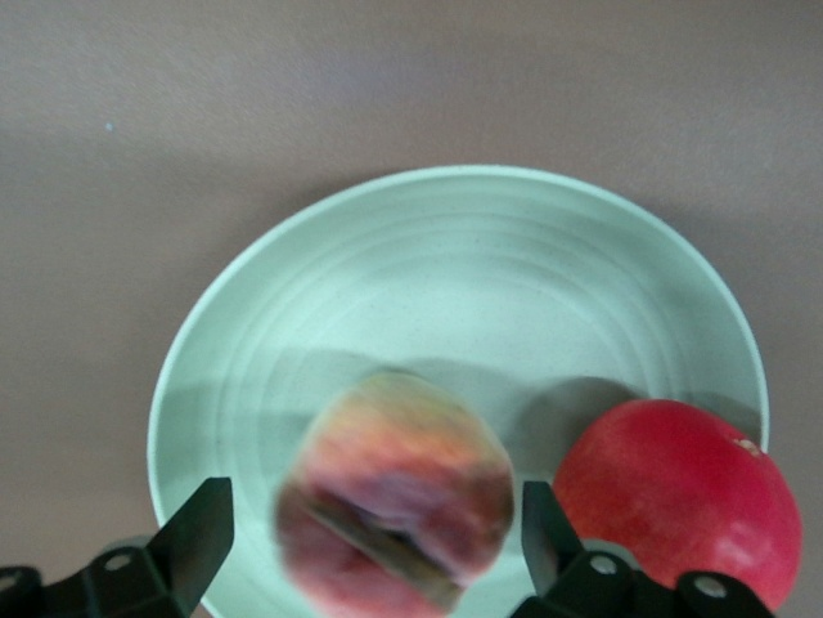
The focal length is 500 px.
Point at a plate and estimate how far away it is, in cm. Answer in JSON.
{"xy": [450, 258], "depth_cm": 18.0}
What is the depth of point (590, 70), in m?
0.171
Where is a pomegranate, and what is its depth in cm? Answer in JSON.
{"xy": [675, 495], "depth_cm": 14.7}
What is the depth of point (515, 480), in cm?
21.1
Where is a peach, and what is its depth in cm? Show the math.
Position in the image: (392, 495)
Edge pixels: (307, 433), (474, 580)
Size in the image = √((474 - 307)² + (580 - 433)²) = 222 px
True size ≈ 6.8 cm
Depth = focal length · true size / size in the image = 500 · 6.8 / 222 = 15.3 cm
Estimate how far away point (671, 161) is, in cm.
18.1
